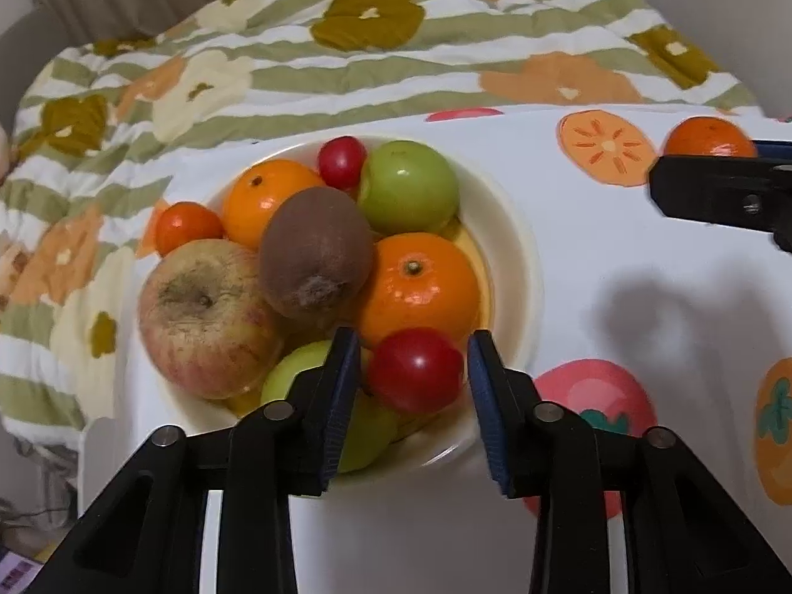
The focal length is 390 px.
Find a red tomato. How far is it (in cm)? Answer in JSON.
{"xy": [415, 370], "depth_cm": 10.2}
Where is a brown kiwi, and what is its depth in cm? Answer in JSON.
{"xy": [317, 249], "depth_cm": 13.1}
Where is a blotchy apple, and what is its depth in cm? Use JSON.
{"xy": [206, 322], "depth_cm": 13.0}
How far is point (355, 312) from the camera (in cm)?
15.1
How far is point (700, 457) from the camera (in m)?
0.133
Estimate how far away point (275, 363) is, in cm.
15.1
